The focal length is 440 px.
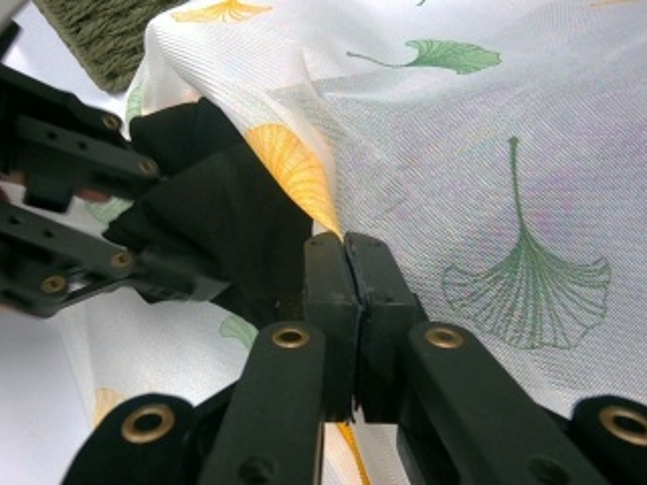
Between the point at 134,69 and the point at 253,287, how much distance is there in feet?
0.616

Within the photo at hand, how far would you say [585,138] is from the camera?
0.757 feet

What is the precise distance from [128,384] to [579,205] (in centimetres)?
23.0

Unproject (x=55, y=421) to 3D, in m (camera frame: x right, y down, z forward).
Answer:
(-0.120, 0.080, 0.191)

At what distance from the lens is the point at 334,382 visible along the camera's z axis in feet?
0.267

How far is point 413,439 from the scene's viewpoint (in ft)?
0.244

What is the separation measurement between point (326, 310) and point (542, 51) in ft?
0.834

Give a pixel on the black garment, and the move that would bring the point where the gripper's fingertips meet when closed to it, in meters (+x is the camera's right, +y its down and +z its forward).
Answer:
(221, 217), offset (-0.041, -0.016, 0.047)

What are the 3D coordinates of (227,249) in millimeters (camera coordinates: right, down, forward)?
(-35, 3, 159)

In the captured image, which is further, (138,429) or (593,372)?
(593,372)

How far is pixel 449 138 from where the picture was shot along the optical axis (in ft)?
0.744

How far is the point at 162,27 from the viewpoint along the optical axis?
0.576 ft

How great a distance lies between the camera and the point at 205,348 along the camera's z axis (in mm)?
200

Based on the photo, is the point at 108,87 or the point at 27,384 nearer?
the point at 27,384

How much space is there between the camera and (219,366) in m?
0.196

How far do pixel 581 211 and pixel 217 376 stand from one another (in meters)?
0.189

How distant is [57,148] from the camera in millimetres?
149

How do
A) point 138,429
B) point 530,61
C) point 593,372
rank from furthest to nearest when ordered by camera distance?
point 530,61, point 593,372, point 138,429
